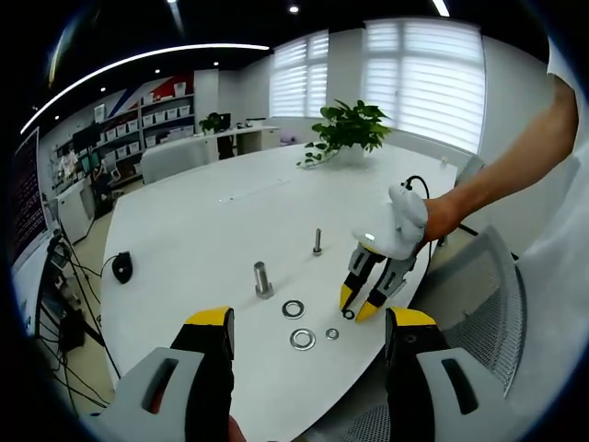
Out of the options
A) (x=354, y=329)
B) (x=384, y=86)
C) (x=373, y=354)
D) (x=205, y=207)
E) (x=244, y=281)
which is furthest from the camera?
(x=384, y=86)

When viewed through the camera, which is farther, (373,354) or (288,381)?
(373,354)

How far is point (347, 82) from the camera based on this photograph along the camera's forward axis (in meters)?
2.294

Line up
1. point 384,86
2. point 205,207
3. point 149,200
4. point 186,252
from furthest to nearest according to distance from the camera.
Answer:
1. point 384,86
2. point 149,200
3. point 205,207
4. point 186,252

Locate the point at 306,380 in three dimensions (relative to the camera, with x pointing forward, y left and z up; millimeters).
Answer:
(190, -1, -197)

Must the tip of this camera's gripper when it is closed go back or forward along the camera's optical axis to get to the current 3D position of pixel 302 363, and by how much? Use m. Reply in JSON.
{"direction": "forward", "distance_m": 0.096}

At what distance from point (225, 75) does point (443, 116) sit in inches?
193.43

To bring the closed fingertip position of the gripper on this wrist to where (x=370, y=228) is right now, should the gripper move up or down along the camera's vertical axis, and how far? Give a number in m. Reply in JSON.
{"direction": "up", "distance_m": 0.056}

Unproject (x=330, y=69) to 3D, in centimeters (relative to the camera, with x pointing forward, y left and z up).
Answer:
(236.2, -41.0, 250.4)

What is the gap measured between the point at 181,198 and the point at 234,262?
17.76 inches

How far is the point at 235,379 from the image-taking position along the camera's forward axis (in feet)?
0.596

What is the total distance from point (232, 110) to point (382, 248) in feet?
17.676

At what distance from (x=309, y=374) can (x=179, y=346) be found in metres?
0.204

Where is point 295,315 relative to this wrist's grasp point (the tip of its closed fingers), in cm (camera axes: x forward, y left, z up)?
(16.2, 1.8, -7.9)

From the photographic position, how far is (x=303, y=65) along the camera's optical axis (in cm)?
267.1

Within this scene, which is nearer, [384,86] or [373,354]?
[373,354]

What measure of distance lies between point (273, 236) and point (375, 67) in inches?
111.73

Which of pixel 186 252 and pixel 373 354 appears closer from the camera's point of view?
pixel 373 354

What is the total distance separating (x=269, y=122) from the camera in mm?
3745

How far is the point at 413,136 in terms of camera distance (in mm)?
1985

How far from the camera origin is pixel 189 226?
0.471 m

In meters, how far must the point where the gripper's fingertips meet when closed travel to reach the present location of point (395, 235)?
0.117

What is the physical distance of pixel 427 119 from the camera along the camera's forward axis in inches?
70.34

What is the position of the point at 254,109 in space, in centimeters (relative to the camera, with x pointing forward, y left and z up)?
(398.7, 122.8, 282.1)

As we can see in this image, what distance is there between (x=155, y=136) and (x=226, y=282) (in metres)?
4.548

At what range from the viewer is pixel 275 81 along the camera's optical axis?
3256mm

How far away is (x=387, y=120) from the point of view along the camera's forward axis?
85.10 inches
